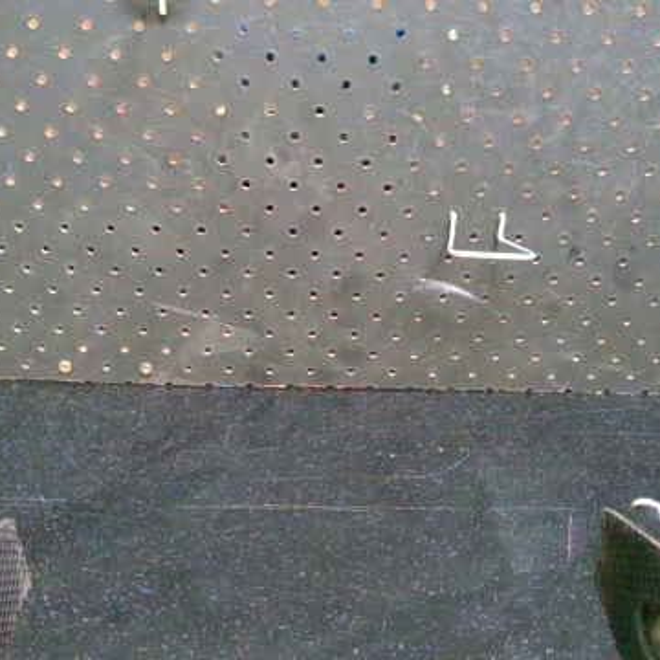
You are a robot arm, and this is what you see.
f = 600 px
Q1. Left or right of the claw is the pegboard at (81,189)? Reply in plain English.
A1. In this image, the pegboard at (81,189) sits on the gripper's left.

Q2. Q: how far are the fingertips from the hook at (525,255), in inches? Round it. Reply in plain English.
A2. The gap between the jaw tips and the hook at (525,255) is about 11 inches.

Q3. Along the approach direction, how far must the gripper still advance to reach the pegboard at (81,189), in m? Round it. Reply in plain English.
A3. For the fingertips to be even with the pegboard at (81,189), the arm must advance 0.25 metres.

